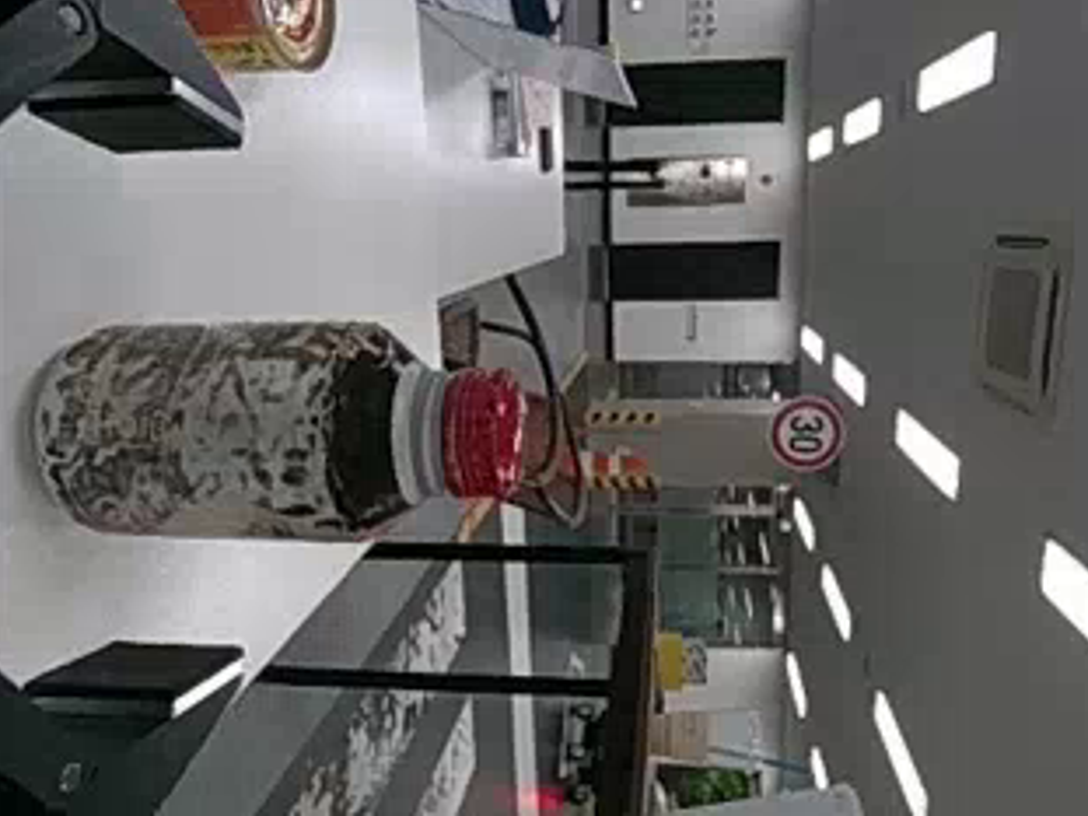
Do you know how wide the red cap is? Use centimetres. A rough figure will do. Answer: 2
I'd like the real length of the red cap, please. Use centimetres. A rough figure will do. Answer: 4
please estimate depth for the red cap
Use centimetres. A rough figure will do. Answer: 22
